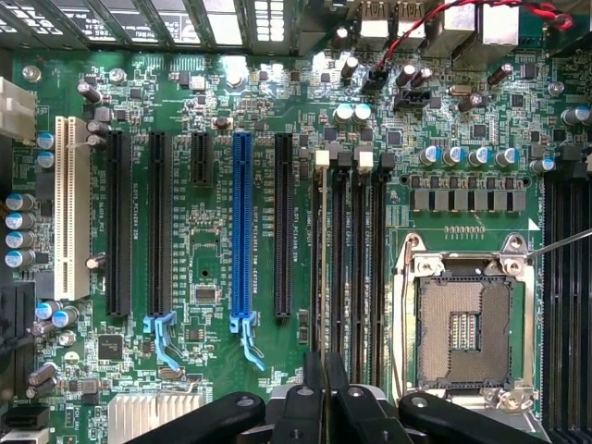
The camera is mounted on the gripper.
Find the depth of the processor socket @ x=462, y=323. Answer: I'd say 19.2 centimeters.
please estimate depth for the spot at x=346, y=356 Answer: It's 18.8 centimeters away.
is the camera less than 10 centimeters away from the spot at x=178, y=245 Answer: no
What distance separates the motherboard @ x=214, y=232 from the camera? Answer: Maybe 18.7 centimeters.
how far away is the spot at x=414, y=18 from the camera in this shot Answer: Close to 17.6 centimeters.
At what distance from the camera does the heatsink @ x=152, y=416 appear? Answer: About 18.0 centimeters.
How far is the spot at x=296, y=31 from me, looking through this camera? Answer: 16.9 centimeters.
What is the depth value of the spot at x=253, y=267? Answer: About 18.8 centimeters.
